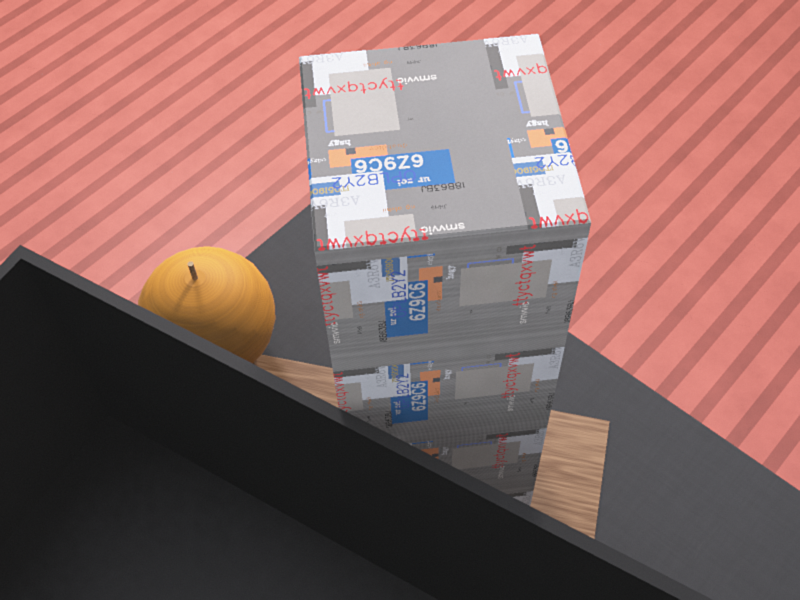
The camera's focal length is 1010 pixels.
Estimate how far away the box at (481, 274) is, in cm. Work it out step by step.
Physical size ≈ 6.9 cm
Edge pixels: (321, 289), (581, 265)
Apparent size = √((581 - 321)² + (289 - 265)²) = 261 px
Distance from the camera = focal length × physical size / apparent size = 1010 × 6.9 / 261 = 26.7 cm
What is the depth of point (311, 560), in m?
0.41
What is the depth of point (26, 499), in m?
0.42
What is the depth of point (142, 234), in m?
1.48
